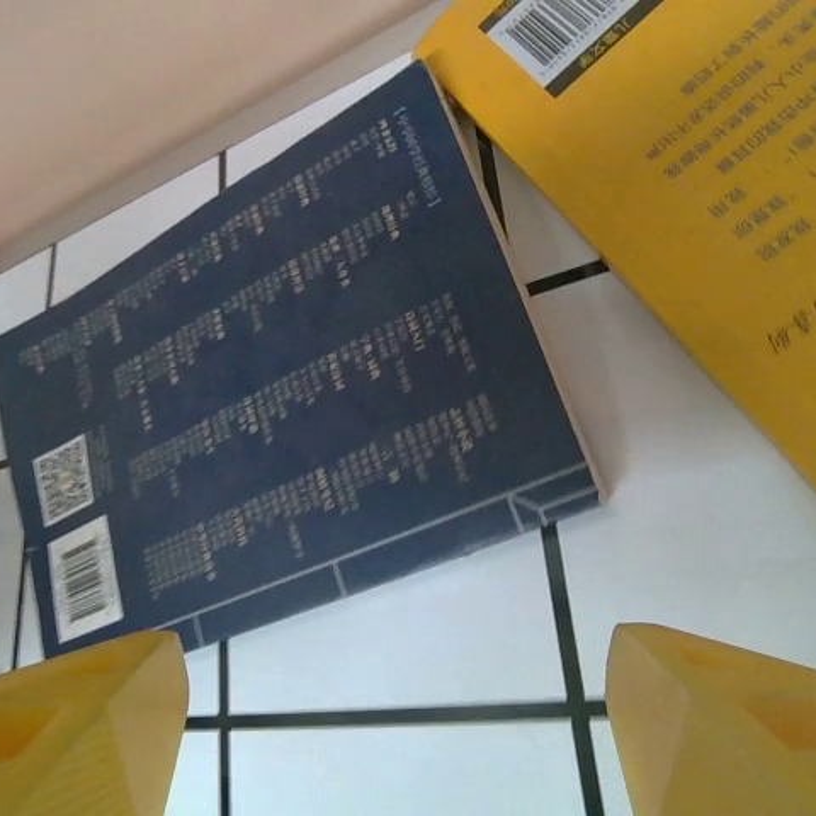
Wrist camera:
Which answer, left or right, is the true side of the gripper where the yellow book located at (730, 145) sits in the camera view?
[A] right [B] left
[A] right
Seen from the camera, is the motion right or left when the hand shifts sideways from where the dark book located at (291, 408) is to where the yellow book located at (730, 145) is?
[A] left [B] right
[B] right
